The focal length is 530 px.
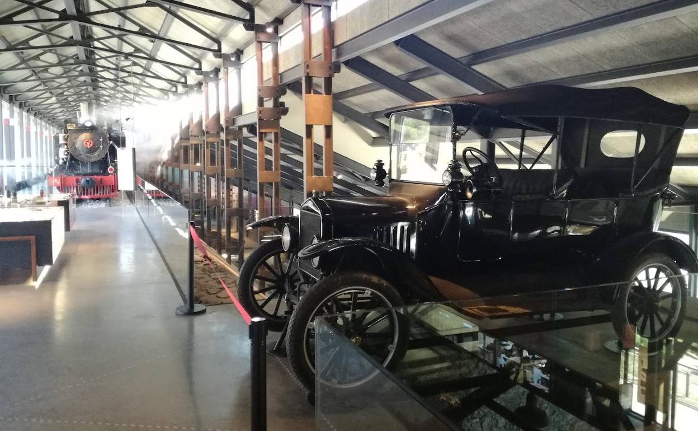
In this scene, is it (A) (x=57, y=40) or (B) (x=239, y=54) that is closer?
(B) (x=239, y=54)

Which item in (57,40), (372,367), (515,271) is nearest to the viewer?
(372,367)

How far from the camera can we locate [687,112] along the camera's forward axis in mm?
4188

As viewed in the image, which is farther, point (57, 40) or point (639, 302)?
point (57, 40)

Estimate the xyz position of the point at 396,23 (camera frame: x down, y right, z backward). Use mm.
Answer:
(-1692, 421, -4652)

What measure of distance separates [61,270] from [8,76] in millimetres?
11681

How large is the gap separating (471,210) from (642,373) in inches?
58.0

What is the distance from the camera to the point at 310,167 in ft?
19.2

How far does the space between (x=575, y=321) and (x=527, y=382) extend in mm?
829

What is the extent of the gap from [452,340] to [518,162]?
1.81m

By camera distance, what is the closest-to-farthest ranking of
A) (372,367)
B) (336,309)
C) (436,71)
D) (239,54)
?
(372,367) < (336,309) < (436,71) < (239,54)

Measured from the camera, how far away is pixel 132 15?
11.8 meters

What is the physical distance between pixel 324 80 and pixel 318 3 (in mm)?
820

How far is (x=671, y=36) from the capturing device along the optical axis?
3912 mm

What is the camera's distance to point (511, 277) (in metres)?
3.90

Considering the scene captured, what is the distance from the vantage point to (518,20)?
454 centimetres

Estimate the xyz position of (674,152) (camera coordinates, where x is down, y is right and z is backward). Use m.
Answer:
(-0.51, 2.63, -4.27)

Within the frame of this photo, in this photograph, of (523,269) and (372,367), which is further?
(523,269)

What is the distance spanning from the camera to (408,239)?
3.71 meters

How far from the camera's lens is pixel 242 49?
373 inches

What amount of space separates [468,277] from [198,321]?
2.50 metres

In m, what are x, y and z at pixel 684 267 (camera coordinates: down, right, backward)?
(0.40, 2.61, -4.12)

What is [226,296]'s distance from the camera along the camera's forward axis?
5.59m
